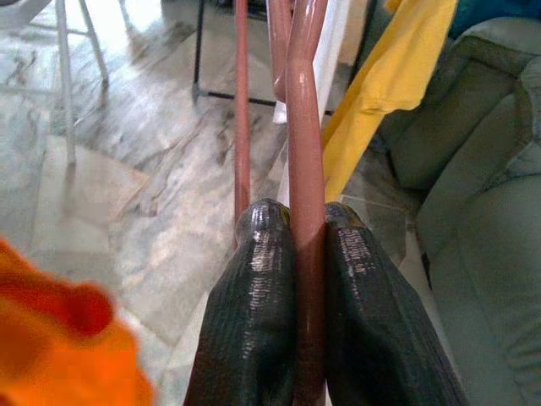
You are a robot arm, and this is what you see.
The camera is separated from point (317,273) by 76 millimetres.
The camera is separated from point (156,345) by 717 millimetres.
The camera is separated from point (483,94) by 803 millimetres.
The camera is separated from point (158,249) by 838 millimetres.
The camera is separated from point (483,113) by 799 millimetres.
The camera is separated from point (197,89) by 1177 millimetres.
